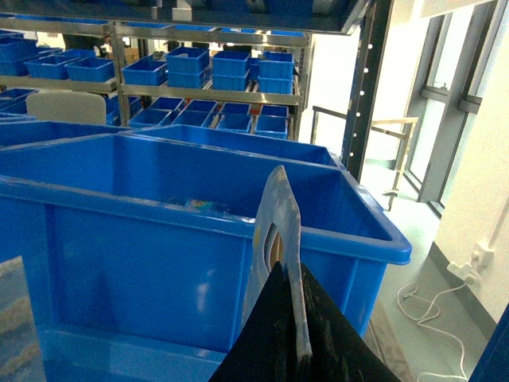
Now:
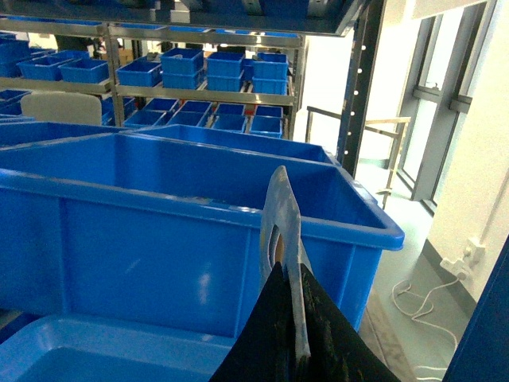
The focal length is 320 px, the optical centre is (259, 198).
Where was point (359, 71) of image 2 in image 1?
[366, 70]
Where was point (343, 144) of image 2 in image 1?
[349, 145]
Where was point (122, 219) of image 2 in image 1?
[112, 227]
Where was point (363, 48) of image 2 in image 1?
[370, 46]
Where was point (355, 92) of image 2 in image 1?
[361, 92]
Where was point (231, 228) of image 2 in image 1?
[227, 239]
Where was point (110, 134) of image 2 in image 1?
[108, 135]
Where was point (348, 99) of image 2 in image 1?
[354, 99]
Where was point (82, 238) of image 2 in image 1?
[71, 246]
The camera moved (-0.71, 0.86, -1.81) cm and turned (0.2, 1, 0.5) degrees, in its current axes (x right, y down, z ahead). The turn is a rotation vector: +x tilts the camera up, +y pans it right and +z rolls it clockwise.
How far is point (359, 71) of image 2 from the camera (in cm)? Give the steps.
Match in image 1: (366, 70)
Lens distortion: small
Corrected for the turn = (366, 70) rotated by (-0.2, -1, -0.5) degrees = (359, 71)
Shift in x = 359 - 359 = 0 px, too small to triangulate
Depth by eye ~ 69.7 cm
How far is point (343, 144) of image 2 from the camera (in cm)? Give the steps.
Match in image 1: (349, 145)
Lens distortion: small
Corrected for the turn = (349, 145) rotated by (-0.2, -1, -0.5) degrees = (342, 146)
Shift in y = 146 - 144 = 2 px, too small to triangulate
Depth by eye ~ 76.2 cm
